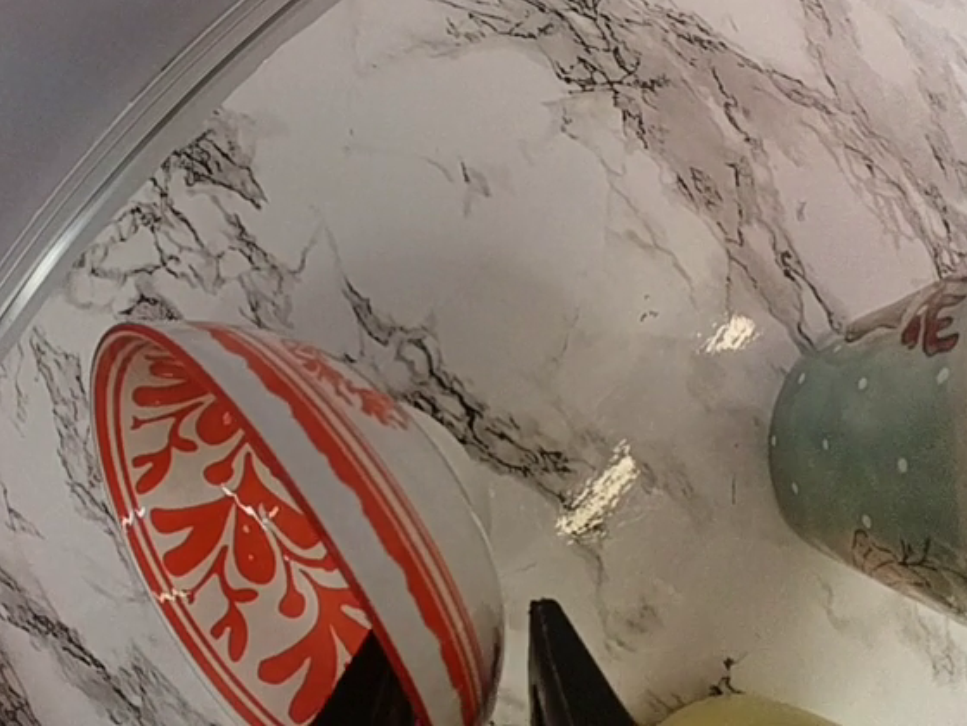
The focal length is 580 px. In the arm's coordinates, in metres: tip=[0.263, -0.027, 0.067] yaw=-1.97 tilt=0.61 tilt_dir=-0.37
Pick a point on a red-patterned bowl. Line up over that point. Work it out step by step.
Red-patterned bowl: at (296, 571)
Going straight down, the gripper lands at: (472, 626)
Gap right in the image ≈ -0.041 m
Gap up in the image ≈ 0.002 m
Image right, in the arm's axes = (cos(yaw), sin(yaw)) = (cos(-1.97), sin(-1.97)) = (-0.389, -0.921)
Image up, in the arm's axes = (-sin(yaw), cos(yaw)) = (0.921, -0.389)
Move = gap right × image right + gap up × image up = -0.041 × (-0.389, -0.921) + 0.002 × (0.921, -0.389) = (0.018, 0.037) m
New position = tip + move = (0.263, -0.027) + (0.018, 0.037) = (0.281, 0.010) m
Distance to move = √(0.018² + 0.037²) = 0.041 m
Lined up to begin with (within 0.02 m)? 0.041 ≥ 0.02, so no
